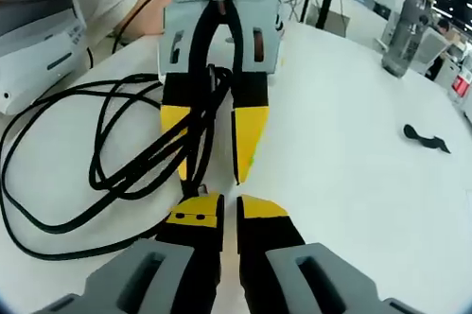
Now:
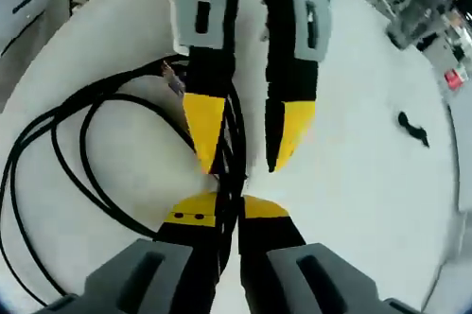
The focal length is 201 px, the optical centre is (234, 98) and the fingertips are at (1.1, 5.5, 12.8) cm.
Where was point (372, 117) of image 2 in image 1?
[374, 135]
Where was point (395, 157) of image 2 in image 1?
[412, 167]
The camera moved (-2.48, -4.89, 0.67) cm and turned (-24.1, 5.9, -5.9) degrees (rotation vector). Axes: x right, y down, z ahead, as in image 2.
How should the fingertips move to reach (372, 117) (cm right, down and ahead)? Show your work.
Same point in image 1: (374, 135)
Lens distortion: too large to triangulate
Estimated depth ≈ 19.9 cm
Right of the camera ≈ 16.5 cm
Down from the camera ≈ 2.3 cm
Offset = (right, down, depth) - fingertips = (16.5, 2.3, 19.9) - (1.1, 5.5, 12.8) = (15.4, -3.2, 7.1) cm
Between the fingers? no
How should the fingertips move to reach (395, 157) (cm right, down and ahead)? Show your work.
Same point in image 1: (412, 167)
Lens distortion: too large to triangulate
Estimated depth ≈ 18.6 cm
Right of the camera ≈ 20.5 cm
Down from the camera ≈ 7.5 cm
Offset = (right, down, depth) - fingertips = (20.5, 7.5, 18.6) - (1.1, 5.5, 12.8) = (19.4, 2.0, 5.8) cm
Between the fingers? no
